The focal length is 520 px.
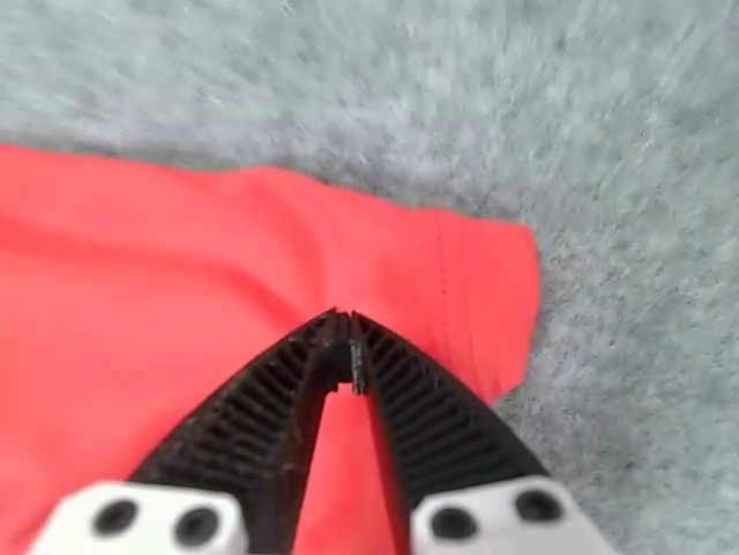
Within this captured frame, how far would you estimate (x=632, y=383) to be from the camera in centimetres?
16.4

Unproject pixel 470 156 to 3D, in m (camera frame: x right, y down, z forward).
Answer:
(0.030, -0.031, 0.145)

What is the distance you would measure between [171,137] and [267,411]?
84 mm

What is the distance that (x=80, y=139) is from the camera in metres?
0.144

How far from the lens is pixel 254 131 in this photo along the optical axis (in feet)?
0.467

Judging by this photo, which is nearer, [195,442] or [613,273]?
[195,442]

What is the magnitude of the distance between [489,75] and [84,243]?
0.119 m

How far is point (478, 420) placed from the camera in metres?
0.095

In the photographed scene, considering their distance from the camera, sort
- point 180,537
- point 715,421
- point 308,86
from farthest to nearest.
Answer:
point 715,421, point 308,86, point 180,537

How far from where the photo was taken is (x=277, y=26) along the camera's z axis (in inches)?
5.35

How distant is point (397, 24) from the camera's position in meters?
0.136

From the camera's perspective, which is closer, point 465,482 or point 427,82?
point 465,482

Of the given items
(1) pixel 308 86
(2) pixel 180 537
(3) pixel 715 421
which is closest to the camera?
(2) pixel 180 537

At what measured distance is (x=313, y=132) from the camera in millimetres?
143

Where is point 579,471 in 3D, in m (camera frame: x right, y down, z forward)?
(0.069, 0.065, 0.169)

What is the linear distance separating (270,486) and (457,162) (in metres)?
0.098

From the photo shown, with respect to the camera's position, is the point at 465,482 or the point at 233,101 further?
the point at 233,101

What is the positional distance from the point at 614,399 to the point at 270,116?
5.27 inches

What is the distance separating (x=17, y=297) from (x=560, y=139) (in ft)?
0.515

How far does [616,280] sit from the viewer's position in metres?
0.156

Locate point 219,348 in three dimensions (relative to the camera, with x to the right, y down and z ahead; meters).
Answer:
(-0.040, 0.022, 0.149)

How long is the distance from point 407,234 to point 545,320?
2.05 inches

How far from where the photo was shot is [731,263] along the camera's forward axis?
156 millimetres
